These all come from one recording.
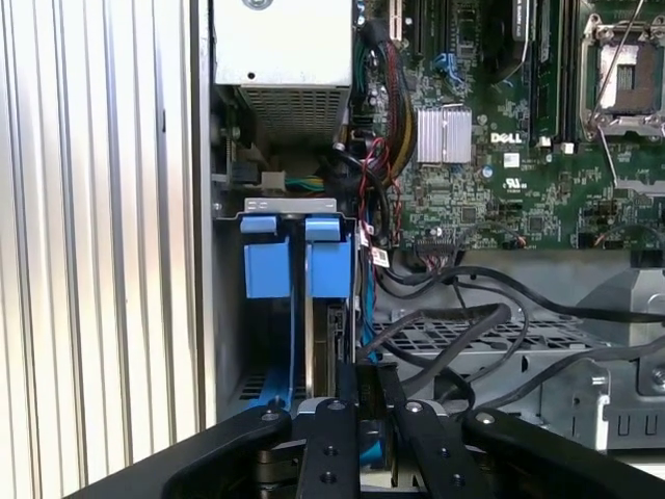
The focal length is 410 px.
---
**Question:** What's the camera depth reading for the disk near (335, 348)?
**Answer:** 8.1 inches

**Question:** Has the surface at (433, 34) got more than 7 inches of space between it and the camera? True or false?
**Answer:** True

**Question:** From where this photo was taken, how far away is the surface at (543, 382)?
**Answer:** 10.4 inches

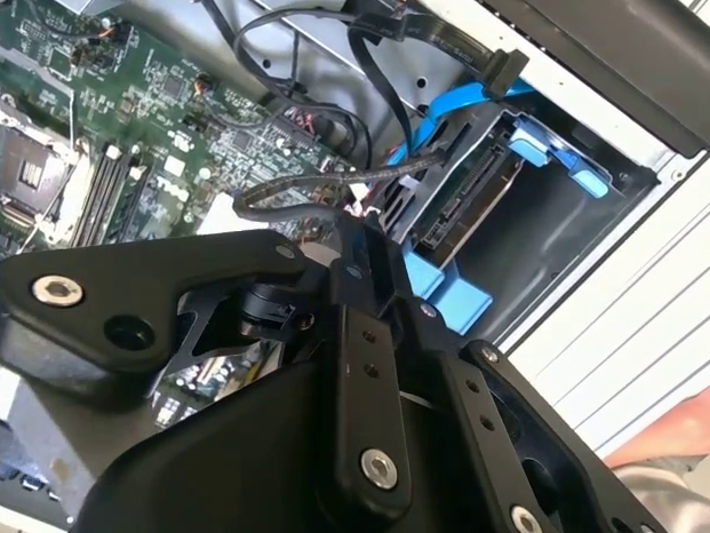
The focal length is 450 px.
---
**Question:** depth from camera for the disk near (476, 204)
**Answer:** 8.0 inches

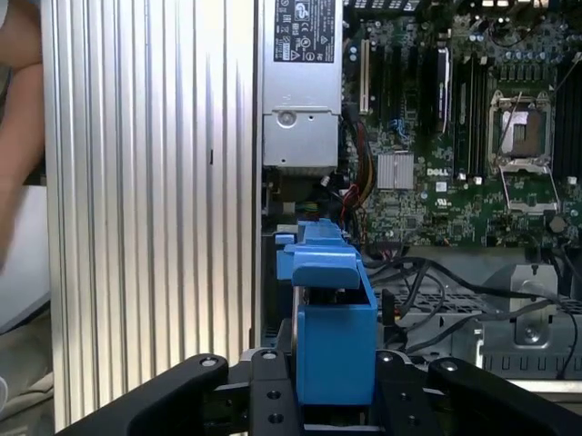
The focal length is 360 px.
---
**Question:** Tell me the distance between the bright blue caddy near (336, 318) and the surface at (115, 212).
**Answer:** 17.0 inches

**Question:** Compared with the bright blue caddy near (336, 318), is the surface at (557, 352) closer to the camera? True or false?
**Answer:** False

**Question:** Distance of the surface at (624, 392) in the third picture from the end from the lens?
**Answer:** 10.8 inches

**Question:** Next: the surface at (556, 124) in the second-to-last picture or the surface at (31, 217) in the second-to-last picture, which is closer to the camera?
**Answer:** The surface at (556, 124) in the second-to-last picture

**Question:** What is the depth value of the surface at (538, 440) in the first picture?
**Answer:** 3.7 inches

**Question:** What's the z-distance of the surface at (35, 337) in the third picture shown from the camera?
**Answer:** 19.5 inches

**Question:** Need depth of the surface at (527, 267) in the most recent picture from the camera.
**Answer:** 14.6 inches

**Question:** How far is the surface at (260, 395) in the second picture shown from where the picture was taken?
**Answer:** 3.1 inches

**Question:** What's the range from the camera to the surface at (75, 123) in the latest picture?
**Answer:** 18.2 inches

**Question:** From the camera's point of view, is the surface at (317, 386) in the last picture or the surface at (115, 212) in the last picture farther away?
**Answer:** The surface at (115, 212) in the last picture

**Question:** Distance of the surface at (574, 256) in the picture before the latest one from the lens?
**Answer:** 8.2 inches

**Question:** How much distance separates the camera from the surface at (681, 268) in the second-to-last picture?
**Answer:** 14.6 inches

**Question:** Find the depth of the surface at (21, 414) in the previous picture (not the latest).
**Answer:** 2.7 inches

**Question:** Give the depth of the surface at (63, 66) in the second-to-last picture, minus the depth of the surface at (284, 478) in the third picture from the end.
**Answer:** 8.5 inches

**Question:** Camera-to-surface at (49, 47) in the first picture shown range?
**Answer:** 13.0 inches

